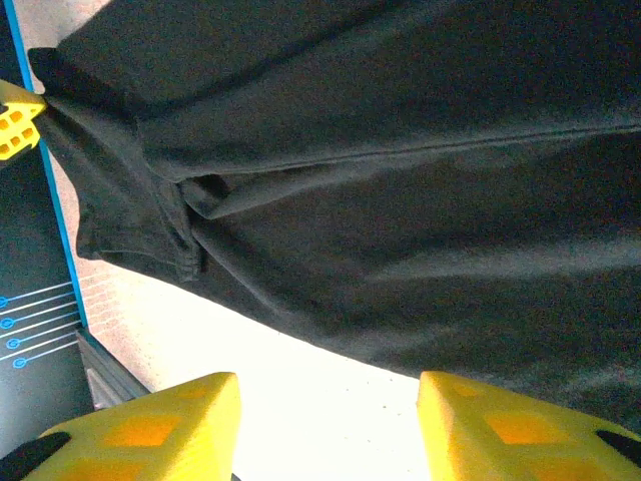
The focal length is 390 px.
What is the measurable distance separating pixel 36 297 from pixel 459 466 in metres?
0.738

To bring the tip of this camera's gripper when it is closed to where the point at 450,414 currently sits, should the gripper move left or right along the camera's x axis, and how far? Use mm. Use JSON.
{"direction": "right", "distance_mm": 22}

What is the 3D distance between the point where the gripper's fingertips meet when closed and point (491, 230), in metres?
0.091

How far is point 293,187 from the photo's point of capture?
8.22 inches

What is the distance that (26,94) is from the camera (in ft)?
1.067

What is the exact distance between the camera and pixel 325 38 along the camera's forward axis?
174 millimetres

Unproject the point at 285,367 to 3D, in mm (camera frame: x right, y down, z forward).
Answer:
(-25, 84, 268)

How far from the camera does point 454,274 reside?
0.531 feet

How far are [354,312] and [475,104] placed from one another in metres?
0.112

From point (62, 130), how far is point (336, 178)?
0.976ft

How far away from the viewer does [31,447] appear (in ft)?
0.197

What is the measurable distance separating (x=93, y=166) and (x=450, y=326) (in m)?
0.329

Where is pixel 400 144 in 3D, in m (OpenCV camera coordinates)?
(0.032, -0.041, 0.162)

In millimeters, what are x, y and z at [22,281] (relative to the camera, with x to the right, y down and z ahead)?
(-467, 57, 605)

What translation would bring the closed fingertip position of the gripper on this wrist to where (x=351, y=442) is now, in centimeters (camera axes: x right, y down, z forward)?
(1.6, 8.7, 14.7)

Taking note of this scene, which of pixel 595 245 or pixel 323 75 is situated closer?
pixel 595 245

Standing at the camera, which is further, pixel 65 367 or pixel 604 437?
pixel 65 367

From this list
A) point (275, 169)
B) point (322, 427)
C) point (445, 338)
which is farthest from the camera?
point (322, 427)

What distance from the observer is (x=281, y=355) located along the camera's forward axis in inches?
10.51

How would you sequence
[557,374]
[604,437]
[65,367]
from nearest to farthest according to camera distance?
[604,437]
[557,374]
[65,367]

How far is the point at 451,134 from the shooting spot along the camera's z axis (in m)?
0.146

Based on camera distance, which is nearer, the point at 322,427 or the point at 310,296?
the point at 310,296

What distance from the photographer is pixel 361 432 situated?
0.760 ft

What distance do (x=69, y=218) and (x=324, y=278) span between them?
479 millimetres

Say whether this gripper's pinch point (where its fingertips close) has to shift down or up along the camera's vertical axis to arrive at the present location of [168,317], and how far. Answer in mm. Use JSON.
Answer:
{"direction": "down", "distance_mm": 36}

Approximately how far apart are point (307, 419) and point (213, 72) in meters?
0.230

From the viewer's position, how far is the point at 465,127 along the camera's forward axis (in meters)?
0.142
